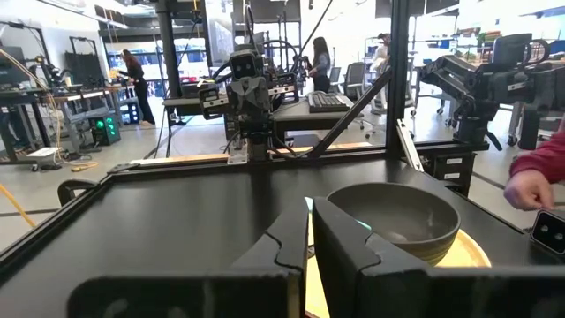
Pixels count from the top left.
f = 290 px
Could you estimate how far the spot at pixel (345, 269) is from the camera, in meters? 0.067 m
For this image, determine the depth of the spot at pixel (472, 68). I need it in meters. 0.749 m
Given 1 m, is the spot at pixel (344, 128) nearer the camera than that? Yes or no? yes
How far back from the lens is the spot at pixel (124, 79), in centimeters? 458.0 cm
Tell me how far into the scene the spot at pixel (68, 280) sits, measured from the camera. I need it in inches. 14.6 in
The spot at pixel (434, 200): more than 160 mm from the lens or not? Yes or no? yes
